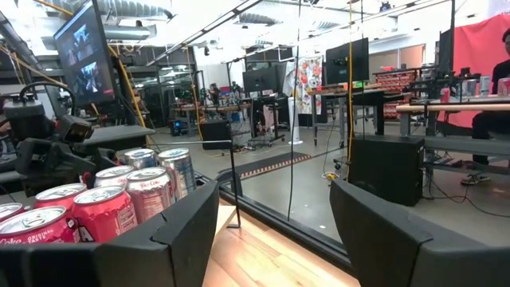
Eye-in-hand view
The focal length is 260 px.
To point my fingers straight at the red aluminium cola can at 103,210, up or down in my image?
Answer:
down
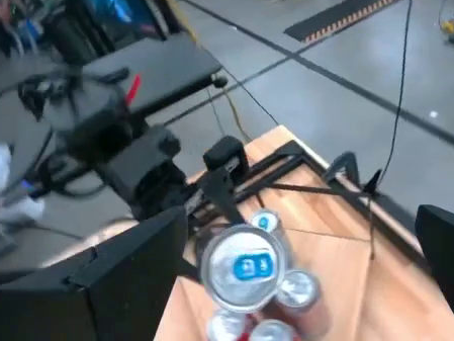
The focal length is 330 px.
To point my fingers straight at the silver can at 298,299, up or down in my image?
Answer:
down
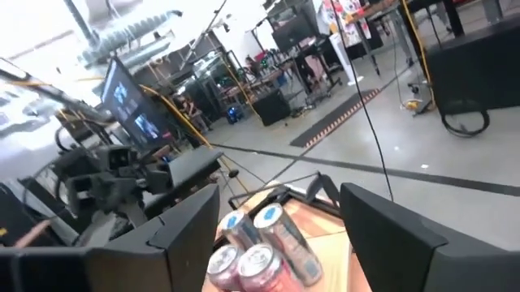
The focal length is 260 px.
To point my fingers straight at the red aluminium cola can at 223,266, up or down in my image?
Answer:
down
